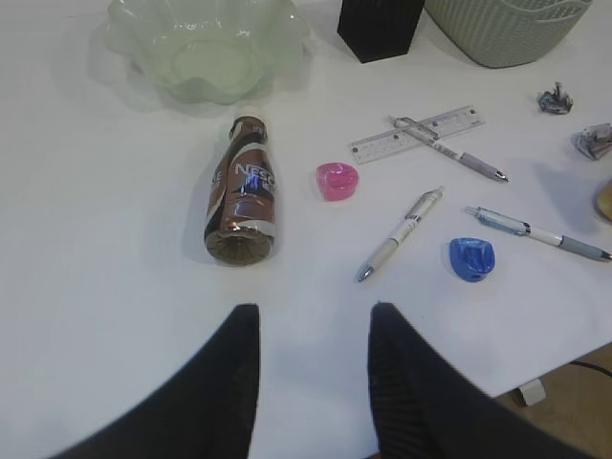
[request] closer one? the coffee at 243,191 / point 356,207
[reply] The coffee at 243,191
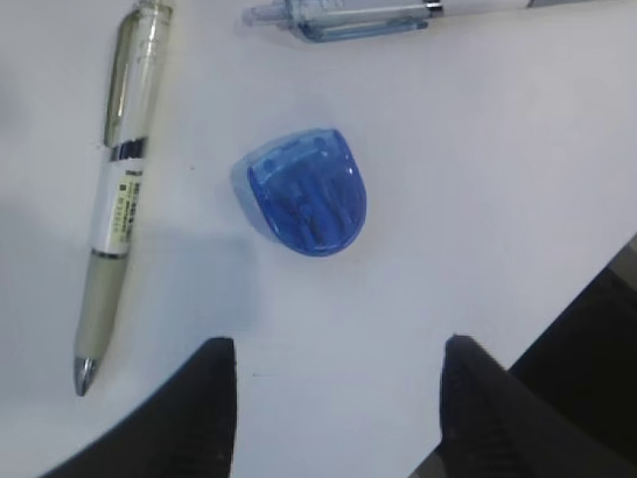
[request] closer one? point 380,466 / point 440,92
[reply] Point 440,92
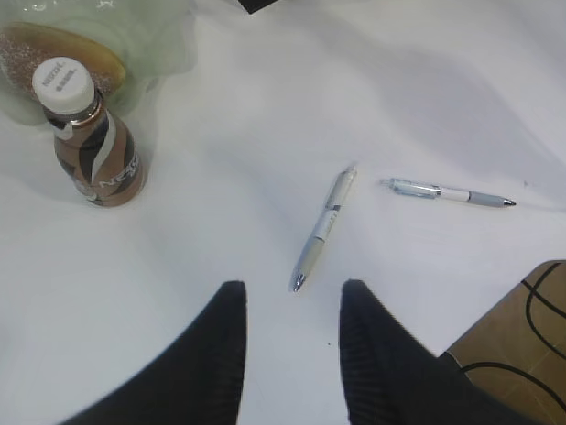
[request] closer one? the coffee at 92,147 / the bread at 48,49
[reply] The coffee
